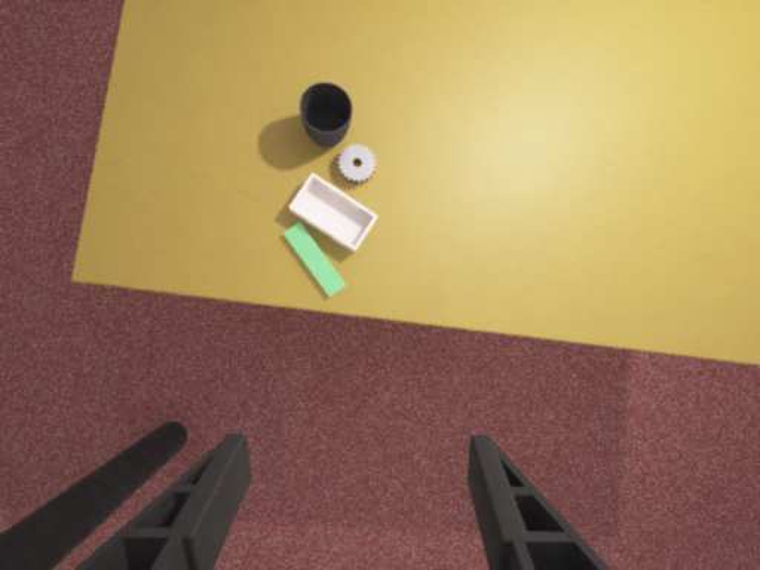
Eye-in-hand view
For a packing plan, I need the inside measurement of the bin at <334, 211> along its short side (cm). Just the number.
4.3
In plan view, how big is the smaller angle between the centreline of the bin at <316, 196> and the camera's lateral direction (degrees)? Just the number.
32
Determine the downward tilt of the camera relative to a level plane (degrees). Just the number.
81
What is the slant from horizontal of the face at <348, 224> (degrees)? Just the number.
0
